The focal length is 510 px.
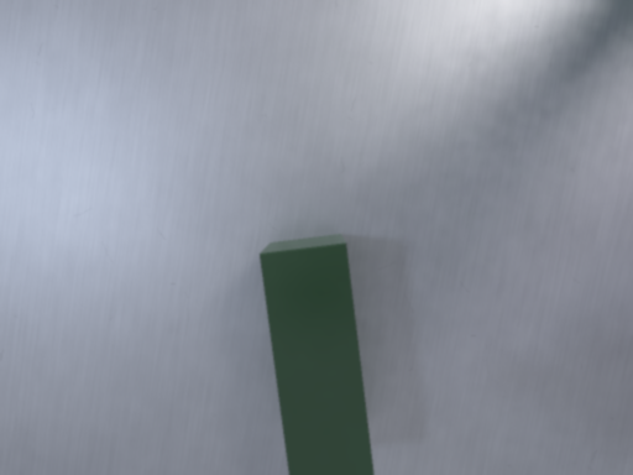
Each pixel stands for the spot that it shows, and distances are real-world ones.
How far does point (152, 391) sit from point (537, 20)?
286 millimetres

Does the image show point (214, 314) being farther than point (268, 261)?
Yes

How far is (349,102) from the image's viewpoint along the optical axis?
0.878 ft

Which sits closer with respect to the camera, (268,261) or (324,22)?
(268,261)

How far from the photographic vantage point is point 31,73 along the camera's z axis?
0.267 metres

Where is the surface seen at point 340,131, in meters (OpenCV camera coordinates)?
(0.013, -0.056, 0.269)

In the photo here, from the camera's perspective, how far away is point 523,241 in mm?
273

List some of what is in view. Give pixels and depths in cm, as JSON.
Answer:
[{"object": "block", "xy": [317, 356], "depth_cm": 22.3}]

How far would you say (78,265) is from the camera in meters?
0.275

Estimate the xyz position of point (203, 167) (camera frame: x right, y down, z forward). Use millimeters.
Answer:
(-60, -37, 271)

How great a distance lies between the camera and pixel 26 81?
26.7 centimetres

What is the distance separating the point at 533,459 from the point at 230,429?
6.70 inches

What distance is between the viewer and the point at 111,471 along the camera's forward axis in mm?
284

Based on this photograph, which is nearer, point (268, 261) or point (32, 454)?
point (268, 261)

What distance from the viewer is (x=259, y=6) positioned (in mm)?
264

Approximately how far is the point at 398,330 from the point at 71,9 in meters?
0.243

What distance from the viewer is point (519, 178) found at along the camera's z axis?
0.271 metres

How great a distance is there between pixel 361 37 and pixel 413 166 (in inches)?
2.85
